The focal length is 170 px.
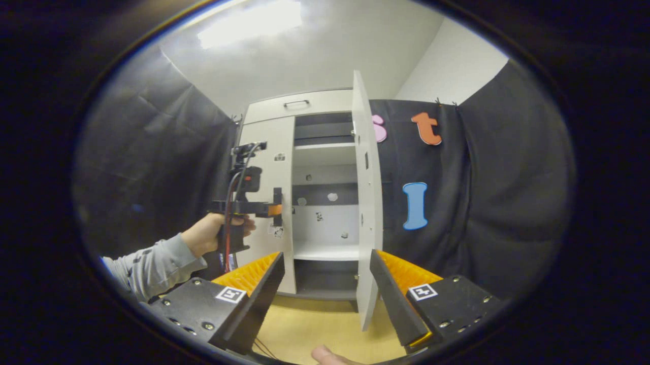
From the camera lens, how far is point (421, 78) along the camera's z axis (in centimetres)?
107.2

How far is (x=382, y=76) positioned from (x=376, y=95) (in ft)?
1.188

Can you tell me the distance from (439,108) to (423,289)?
1.140m

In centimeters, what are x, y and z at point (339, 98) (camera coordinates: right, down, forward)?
(5.3, -39.1, 54.8)

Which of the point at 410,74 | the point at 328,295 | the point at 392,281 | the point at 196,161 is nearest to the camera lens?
the point at 392,281

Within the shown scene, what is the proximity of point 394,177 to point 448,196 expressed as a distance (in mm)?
333

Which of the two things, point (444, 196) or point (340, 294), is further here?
point (444, 196)

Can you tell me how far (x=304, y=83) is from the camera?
155.2 cm

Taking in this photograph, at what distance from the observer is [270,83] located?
4.882ft

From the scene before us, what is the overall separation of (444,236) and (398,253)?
27.9 cm

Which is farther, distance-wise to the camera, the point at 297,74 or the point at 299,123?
the point at 297,74

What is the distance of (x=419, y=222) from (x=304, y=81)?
1.931 m

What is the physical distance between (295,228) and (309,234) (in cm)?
7.6

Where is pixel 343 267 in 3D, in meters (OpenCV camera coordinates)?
(0.088, 0.475, 0.737)

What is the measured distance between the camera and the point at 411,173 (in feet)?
2.425

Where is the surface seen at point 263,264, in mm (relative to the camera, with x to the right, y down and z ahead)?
(-54, 77, 117)

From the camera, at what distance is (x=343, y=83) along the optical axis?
156.4 cm

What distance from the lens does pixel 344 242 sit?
27.82 inches

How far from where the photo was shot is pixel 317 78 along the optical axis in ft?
4.824

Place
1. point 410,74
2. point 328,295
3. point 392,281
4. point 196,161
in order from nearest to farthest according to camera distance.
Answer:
point 392,281
point 328,295
point 196,161
point 410,74

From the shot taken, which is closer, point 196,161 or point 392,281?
point 392,281

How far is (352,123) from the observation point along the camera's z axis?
2.015 ft

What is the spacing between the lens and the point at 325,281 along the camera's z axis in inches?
25.26
